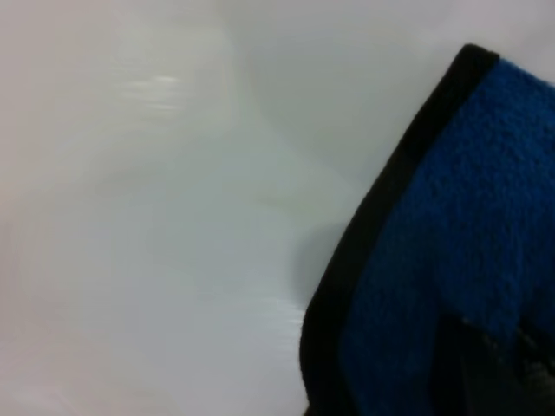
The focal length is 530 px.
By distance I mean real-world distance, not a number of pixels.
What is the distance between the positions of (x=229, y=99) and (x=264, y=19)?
0.084 ft

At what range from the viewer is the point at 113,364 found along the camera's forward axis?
0.142 m

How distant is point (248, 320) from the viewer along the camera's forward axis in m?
0.141

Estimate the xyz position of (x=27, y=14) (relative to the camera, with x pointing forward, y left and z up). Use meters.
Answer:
(0.159, 0.073, 0.059)

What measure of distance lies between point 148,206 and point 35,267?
1.39 inches

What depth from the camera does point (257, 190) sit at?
0.478 feet

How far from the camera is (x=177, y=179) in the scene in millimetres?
148

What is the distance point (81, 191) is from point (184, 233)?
32 mm

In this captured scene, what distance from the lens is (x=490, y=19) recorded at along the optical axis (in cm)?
14.8

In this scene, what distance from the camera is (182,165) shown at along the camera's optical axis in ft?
0.487

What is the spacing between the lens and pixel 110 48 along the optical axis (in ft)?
0.509

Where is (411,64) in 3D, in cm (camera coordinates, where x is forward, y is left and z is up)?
(14.7, -3.8, 4.1)

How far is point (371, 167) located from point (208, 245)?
0.162ft

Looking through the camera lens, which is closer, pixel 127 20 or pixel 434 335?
pixel 434 335

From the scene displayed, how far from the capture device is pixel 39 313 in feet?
0.477

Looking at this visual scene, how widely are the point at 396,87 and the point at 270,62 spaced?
1.42 inches

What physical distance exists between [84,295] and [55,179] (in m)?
0.034

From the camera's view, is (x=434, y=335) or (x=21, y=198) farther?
(x=21, y=198)

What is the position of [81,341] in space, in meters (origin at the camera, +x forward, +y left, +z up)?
(0.144, 0.051, -0.035)

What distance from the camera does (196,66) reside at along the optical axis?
0.499ft
